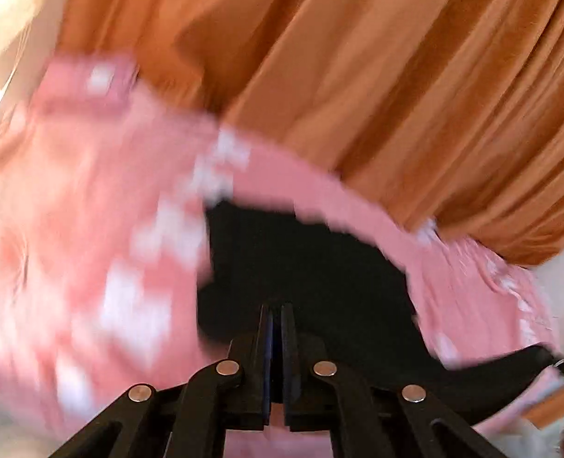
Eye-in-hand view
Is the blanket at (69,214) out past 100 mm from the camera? yes
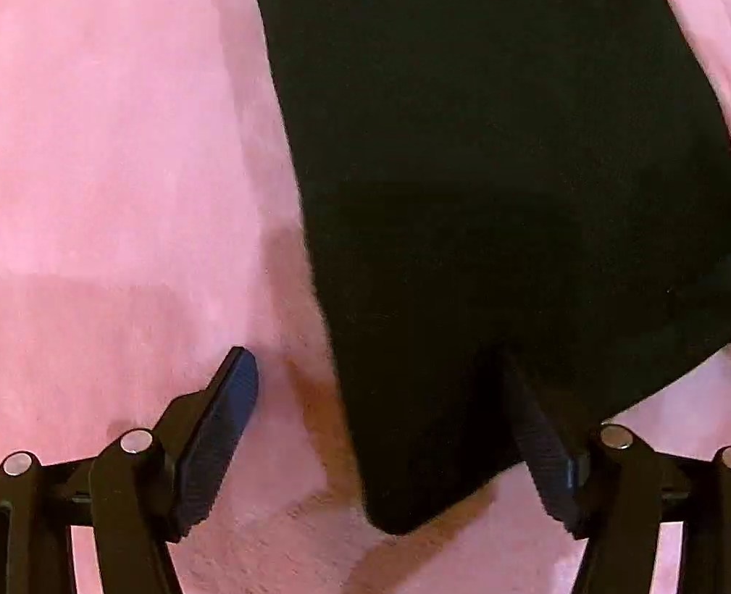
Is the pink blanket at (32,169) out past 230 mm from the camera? no
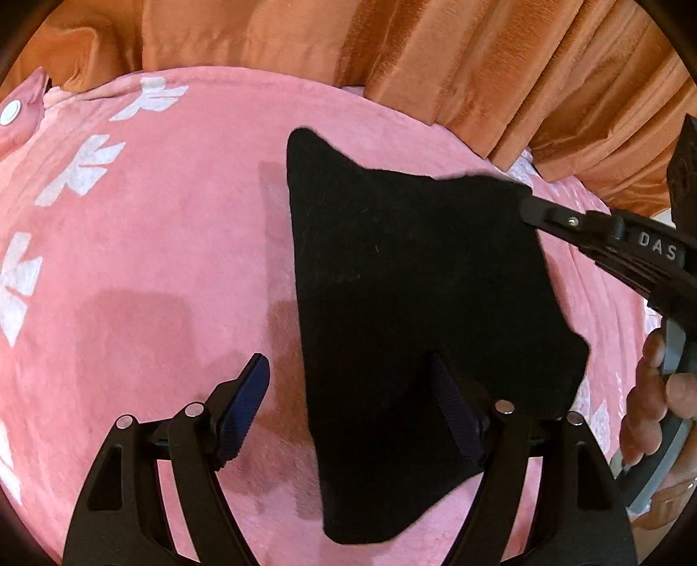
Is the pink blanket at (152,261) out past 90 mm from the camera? yes
